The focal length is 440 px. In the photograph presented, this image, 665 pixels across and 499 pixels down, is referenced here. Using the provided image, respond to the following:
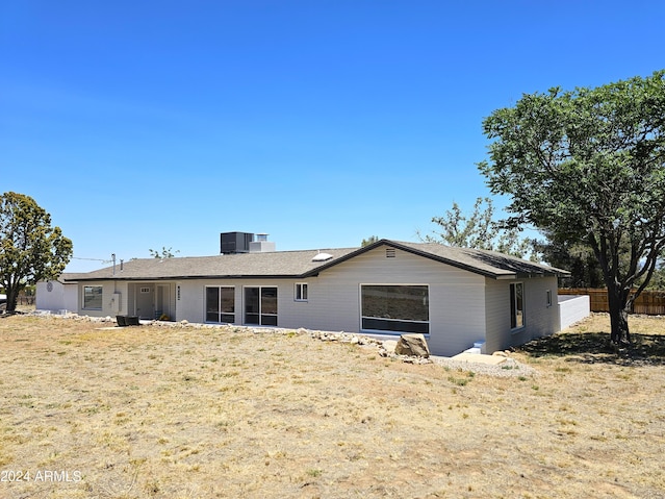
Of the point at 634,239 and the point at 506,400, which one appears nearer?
the point at 506,400

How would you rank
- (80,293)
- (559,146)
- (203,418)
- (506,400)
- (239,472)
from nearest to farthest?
(239,472)
(203,418)
(506,400)
(559,146)
(80,293)

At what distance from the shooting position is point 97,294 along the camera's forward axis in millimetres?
28404

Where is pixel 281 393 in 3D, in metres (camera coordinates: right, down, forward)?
(-1.08, 3.05, 9.25)

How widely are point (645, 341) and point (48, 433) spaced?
20.9m

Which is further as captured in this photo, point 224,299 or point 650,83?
point 224,299

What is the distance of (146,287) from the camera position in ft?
90.6

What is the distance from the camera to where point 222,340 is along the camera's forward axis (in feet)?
56.3

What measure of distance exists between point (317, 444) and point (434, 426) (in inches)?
82.6

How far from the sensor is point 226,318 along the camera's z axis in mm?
22634

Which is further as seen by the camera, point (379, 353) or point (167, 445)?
point (379, 353)

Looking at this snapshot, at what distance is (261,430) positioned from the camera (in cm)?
696

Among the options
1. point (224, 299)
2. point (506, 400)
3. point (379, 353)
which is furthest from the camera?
point (224, 299)

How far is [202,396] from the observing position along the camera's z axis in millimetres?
9067

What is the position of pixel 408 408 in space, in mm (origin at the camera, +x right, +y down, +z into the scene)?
(1439, 3016, 8259)

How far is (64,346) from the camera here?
16.0m

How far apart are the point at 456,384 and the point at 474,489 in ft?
18.2

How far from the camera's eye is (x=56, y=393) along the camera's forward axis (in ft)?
30.5

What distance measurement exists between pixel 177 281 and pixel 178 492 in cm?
2064

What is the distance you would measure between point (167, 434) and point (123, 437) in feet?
2.09

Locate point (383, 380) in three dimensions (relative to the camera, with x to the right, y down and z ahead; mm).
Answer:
(1211, 3116, 10360)

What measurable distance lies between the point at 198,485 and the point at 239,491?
52cm

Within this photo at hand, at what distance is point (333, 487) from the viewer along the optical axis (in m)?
5.06
